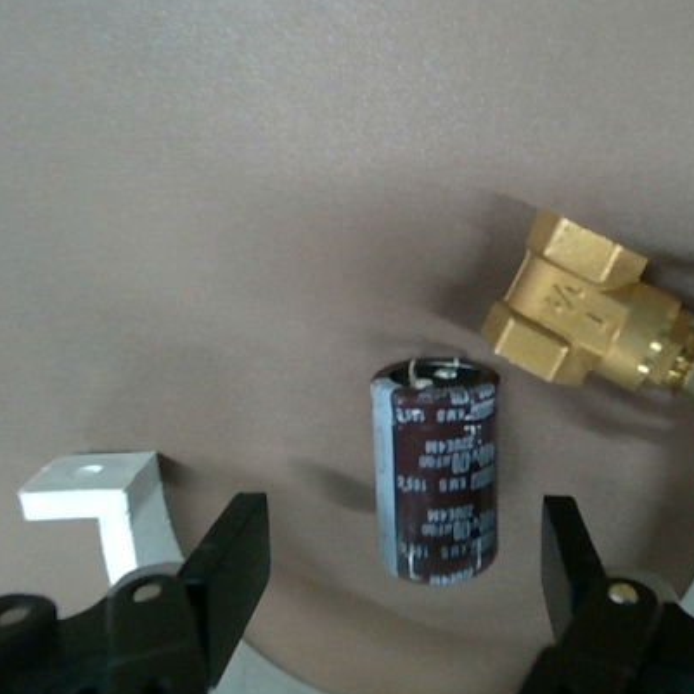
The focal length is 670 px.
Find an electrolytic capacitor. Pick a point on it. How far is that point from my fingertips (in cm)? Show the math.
Where the fingertips would meet: at (403, 548), depth ≈ 16.4 cm
Electrolytic capacitor: at (433, 404), depth ≈ 14.7 cm
Forward = object depth − fingertip depth = 14.7 − 16.4 = -1.7 cm
Right of the fingertips ≈ 0.8 cm
Down from the fingertips ≈ -3.8 cm
Distance = √(forward² + right² + down²) = √((-1.7)² + 0.8² + (-3.8)²) = 4.2 cm
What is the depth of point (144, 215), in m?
0.168
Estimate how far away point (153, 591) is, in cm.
11.2
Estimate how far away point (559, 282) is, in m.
0.149
